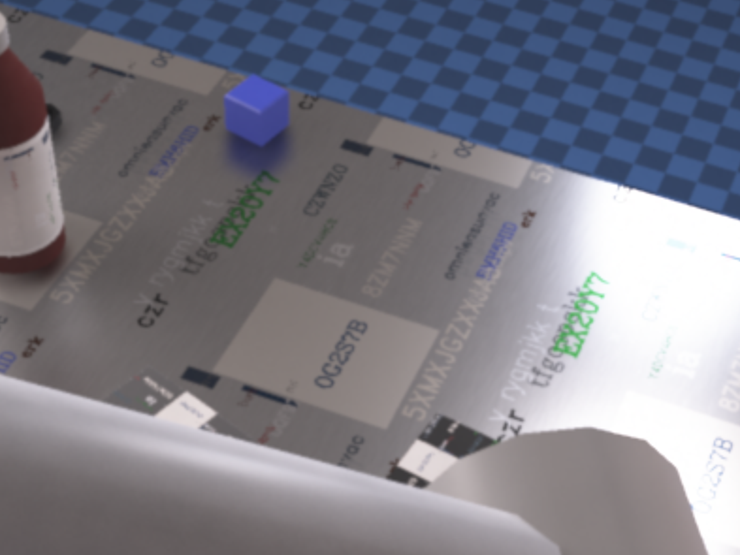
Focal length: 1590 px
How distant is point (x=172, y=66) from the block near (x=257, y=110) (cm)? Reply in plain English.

Point (x=172, y=66) lies at a distance from the block near (x=257, y=110) of about 11 cm.

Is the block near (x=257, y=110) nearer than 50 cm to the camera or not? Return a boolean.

false

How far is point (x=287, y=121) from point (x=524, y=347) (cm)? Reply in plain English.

The distance from point (x=287, y=121) to point (x=524, y=347) is 25 cm.

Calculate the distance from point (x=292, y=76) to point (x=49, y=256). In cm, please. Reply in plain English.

As the crow flies, point (x=292, y=76) to point (x=49, y=256) is 131 cm.

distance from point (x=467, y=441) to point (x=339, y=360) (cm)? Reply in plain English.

From point (x=467, y=441) to point (x=339, y=360) it is 13 cm.

